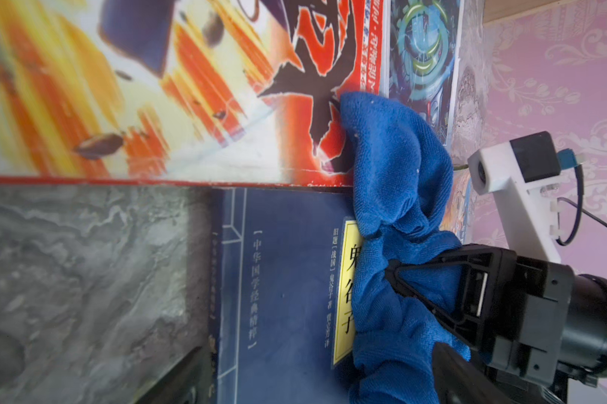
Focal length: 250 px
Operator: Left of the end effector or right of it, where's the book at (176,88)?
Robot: left
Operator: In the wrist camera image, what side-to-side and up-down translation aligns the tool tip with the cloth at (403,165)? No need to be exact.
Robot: right: 5 cm, up: 4 cm
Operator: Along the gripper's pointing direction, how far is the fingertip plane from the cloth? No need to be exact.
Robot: 9 cm
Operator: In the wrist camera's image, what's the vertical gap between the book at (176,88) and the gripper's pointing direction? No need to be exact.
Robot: up: 9 cm
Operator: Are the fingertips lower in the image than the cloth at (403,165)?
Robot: yes
